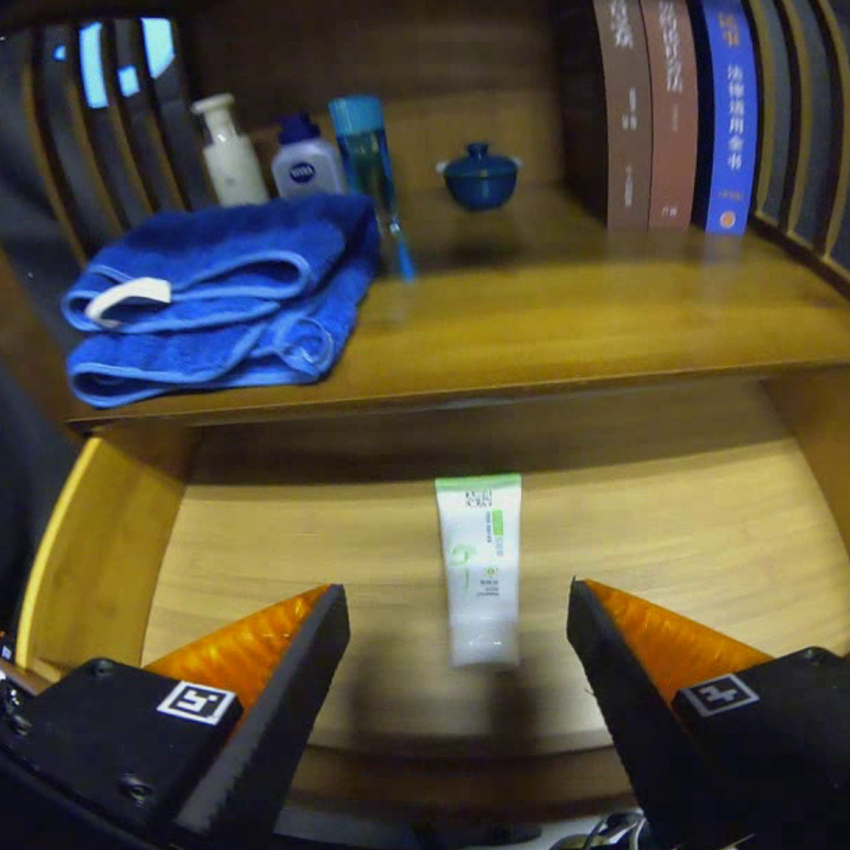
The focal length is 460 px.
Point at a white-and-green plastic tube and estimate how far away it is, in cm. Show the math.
Position in the image: (478, 565)
Edges: (443, 572), (519, 569)
Apparent size = sqrt((519 - 443)^2 + (572 - 569)^2) = 76 px
Physical size ≈ 4.3 cm
Distance from the camera = focal length * physical size / apparent size = 460 * 4.3 / 76 = 26.0 cm
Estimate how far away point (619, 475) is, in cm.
29.2
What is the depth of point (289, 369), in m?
0.212
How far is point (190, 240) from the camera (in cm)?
24.2
